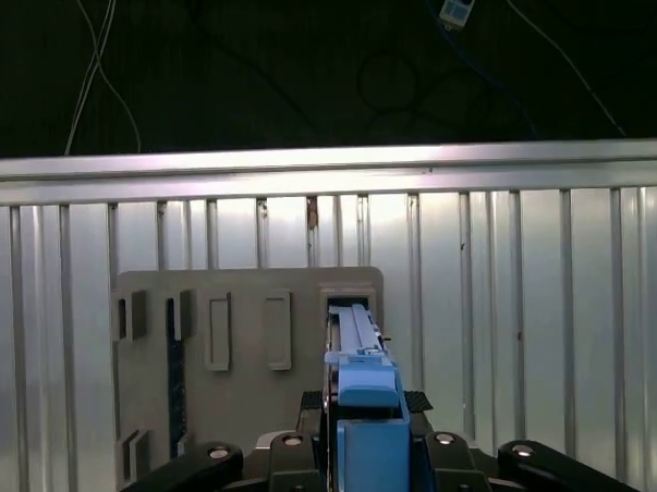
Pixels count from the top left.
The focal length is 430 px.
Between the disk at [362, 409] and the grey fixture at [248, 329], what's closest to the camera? The disk.
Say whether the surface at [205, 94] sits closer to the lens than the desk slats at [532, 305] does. No.
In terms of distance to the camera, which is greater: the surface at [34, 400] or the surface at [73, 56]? The surface at [73, 56].
